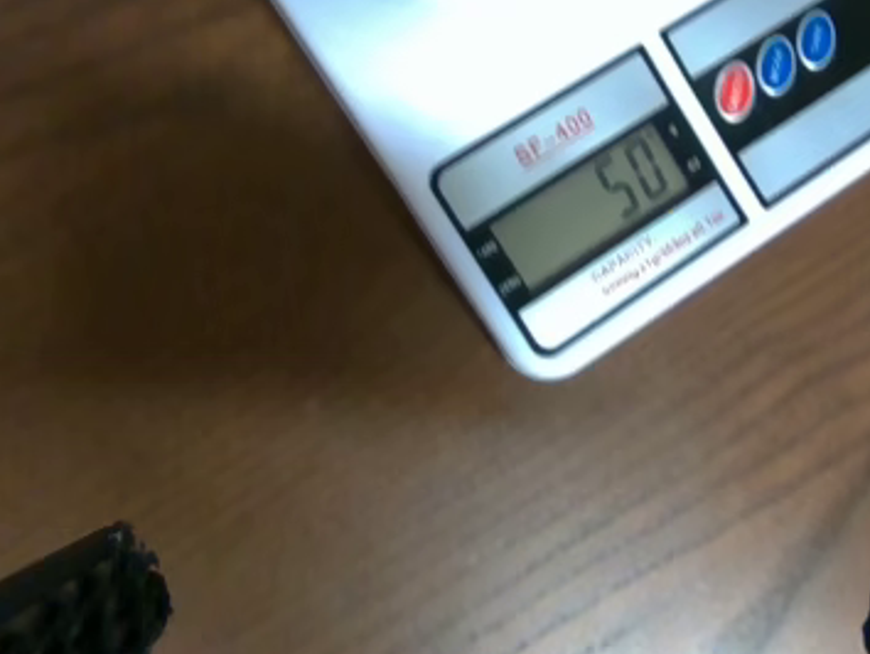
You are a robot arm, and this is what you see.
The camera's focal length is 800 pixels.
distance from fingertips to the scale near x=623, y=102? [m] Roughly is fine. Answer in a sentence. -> The gap is 0.14 m.
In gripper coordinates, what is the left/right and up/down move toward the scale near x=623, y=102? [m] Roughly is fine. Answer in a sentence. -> Move 0.03 m right and 0.03 m up.
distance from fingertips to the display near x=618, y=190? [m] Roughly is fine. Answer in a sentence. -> The gap is 0.13 m.
